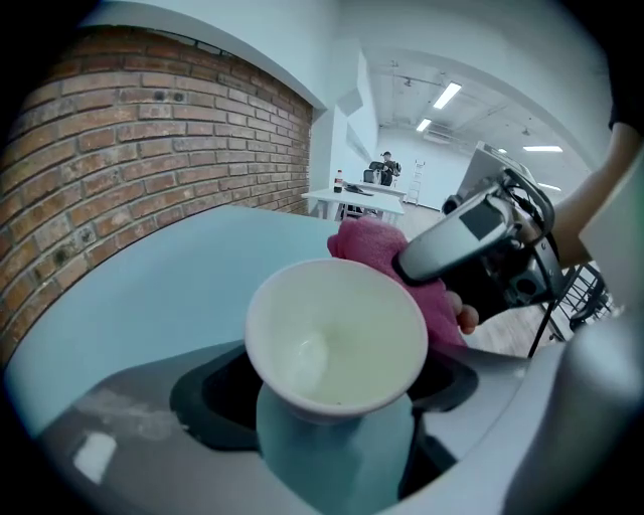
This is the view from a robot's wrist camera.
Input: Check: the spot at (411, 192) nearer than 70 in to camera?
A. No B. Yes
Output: A. No
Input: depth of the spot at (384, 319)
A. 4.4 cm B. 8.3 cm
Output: B. 8.3 cm
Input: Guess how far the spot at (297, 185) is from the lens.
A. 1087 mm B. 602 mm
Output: A. 1087 mm
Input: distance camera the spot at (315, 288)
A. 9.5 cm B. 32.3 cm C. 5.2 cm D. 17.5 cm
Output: A. 9.5 cm
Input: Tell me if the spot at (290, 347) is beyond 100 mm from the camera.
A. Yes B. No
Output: B. No
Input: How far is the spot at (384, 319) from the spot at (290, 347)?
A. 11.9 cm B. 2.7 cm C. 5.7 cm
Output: C. 5.7 cm
